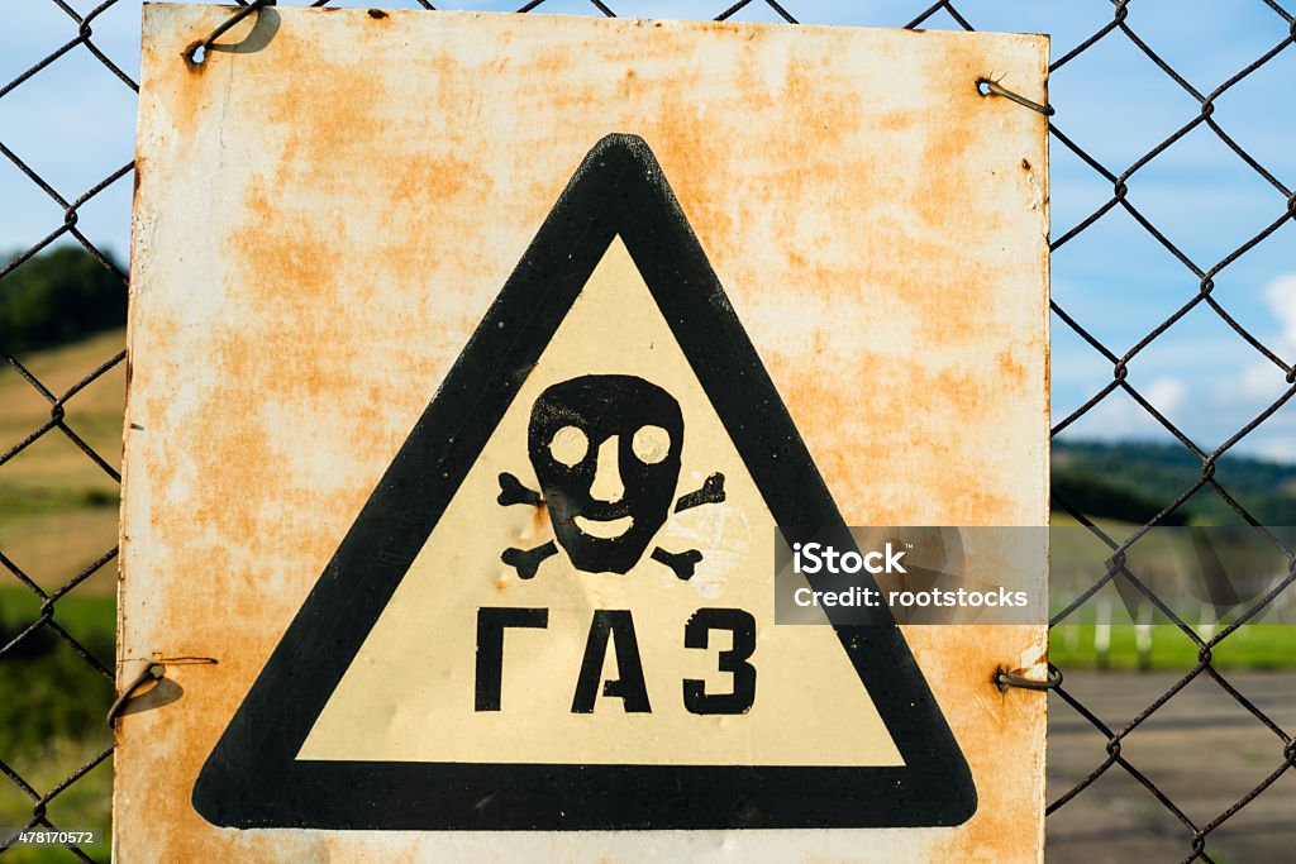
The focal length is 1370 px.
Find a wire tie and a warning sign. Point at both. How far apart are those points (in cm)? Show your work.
Wire tie: pixel (1011, 96), depth ≈ 56.4 cm
Warning sign: pixel (590, 582), depth ≈ 52.9 cm
Difference across the image ≈ 26.1 cm
Depth difference = 56.4 − 52.9 = 3.5 cm
Straight-line distance = √(difference across the image² + depth difference²) = √(26.1² + 3.5²) = 26.3 cm
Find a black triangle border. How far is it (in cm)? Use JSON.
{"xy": [420, 504], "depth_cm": 52.8}
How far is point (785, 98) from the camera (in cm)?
55.2
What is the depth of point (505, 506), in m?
0.527
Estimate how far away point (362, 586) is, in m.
0.527
